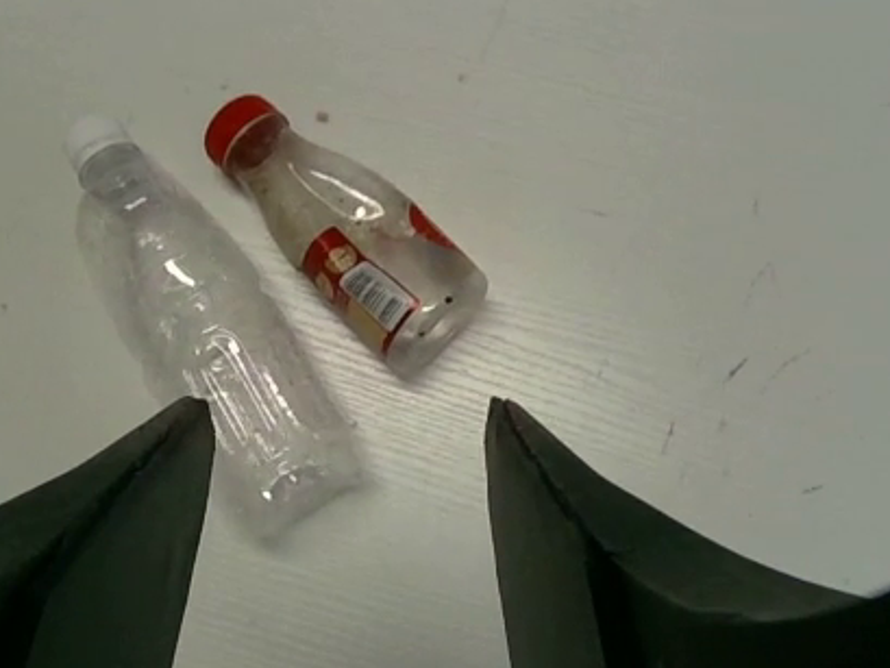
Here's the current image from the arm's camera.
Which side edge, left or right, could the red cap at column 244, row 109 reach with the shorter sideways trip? left
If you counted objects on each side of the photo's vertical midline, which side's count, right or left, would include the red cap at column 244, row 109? left
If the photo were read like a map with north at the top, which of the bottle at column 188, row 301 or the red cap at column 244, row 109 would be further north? the red cap
